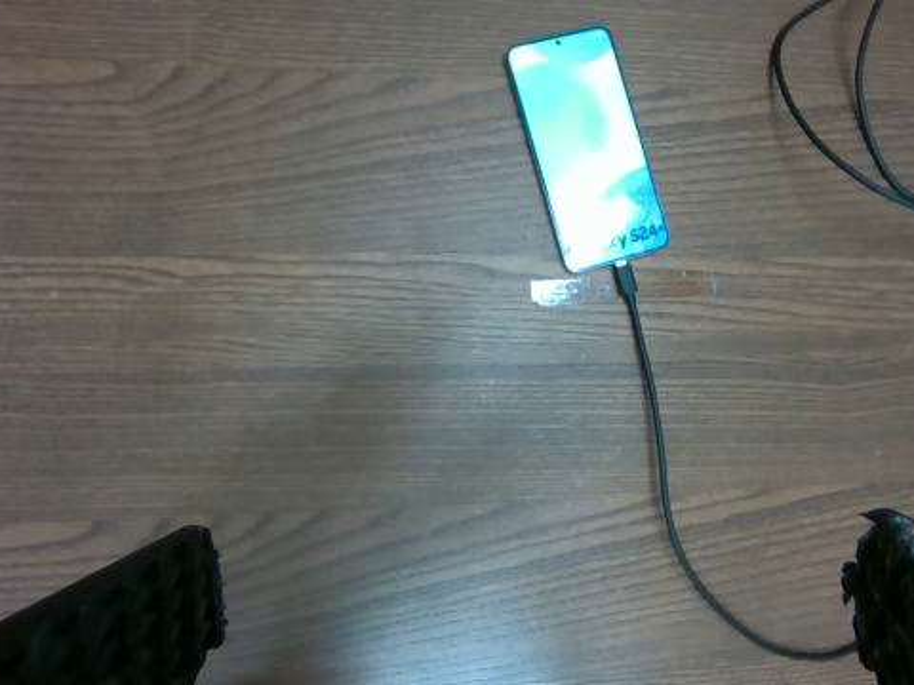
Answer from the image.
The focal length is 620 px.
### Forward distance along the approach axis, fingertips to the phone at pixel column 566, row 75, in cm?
Approx. 38.0 cm.

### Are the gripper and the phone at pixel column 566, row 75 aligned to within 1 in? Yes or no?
No.

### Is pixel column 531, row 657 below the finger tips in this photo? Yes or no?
Yes.

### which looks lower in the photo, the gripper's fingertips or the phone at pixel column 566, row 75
The gripper's fingertips.

